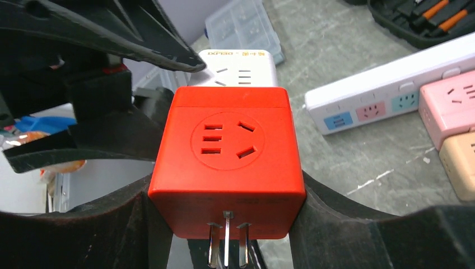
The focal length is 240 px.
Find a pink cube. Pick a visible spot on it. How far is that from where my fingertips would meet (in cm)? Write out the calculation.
Where the fingertips would meet: pixel (232, 164), depth ~ 14.9 cm
Pink cube: pixel (447, 95), depth ~ 25.4 cm
Ahead = object depth - fingertip depth = 25.4 - 14.9 = 10.5 cm
Right of the fingertips ~ 22.3 cm
Down from the fingertips ~ -5.9 cm
Straight-line distance = sqrt(ahead**2 + right**2 + down**2) = sqrt(10.5**2 + 22.3**2 + (-5.9)**2) = 25.3 cm
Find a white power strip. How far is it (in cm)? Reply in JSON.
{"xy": [375, 95], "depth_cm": 29.1}
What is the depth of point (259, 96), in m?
0.12
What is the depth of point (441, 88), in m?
0.26
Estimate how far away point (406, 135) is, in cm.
31.7
